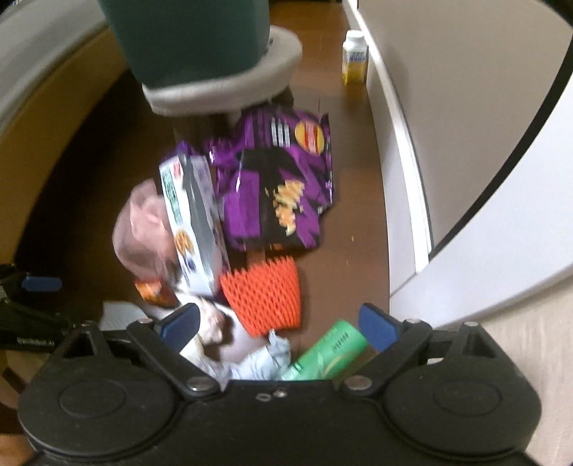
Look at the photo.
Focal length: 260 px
> Depth-wise, the spot at pixel <347, 87> or the spot at pixel <139, 195>: which comes first?
the spot at pixel <139, 195>
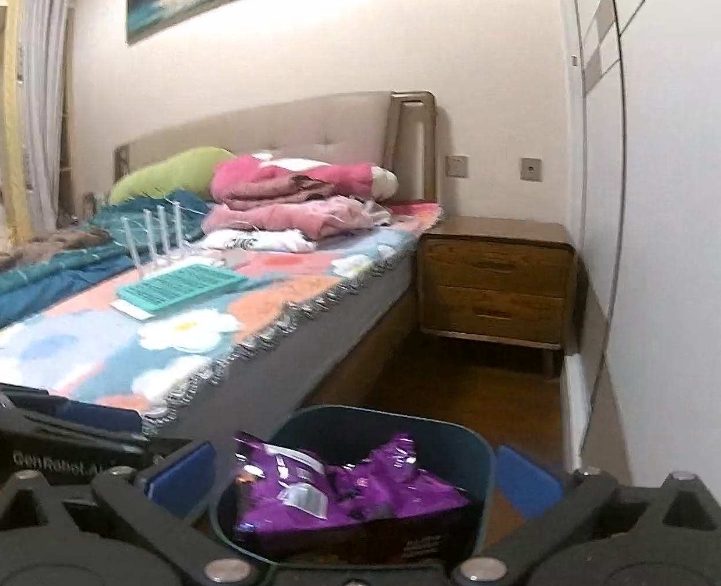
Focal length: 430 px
> Depth-wise, the spot at pixel <364, 168> or the spot at pixel <116, 380>: which comes first?
the spot at pixel <116, 380>
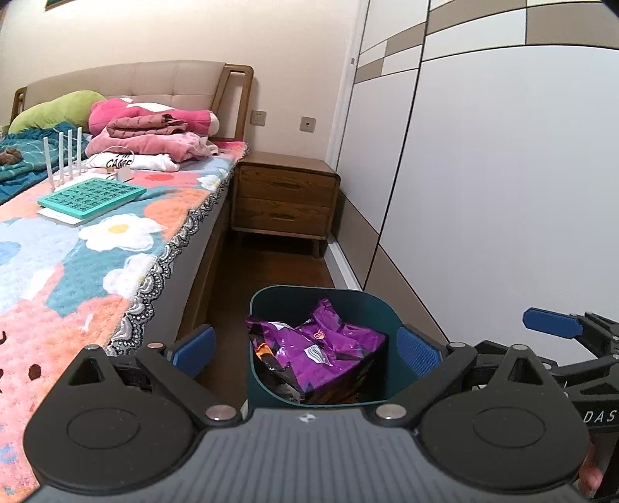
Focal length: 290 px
> Depth-wise, the spot at pixel <412, 248> or the spot at pixel <243, 308>: which comes first?
the spot at pixel <412, 248>
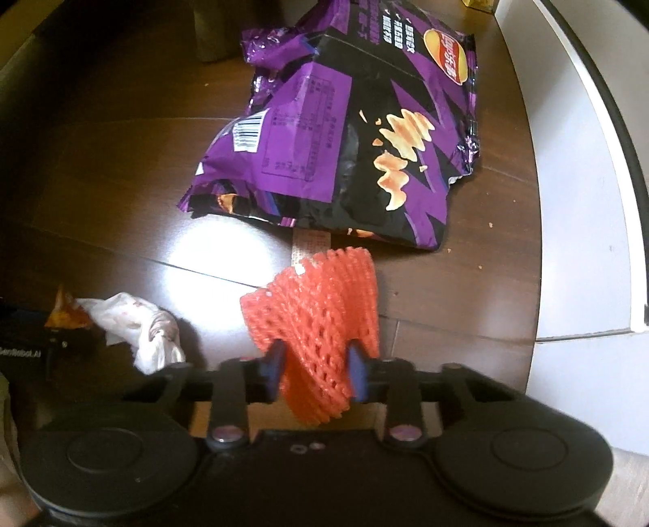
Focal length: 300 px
> Depth-wise, the spot at pixel <534, 273> or the spot at pixel <316, 338>: which comes first?
the spot at pixel <316, 338>
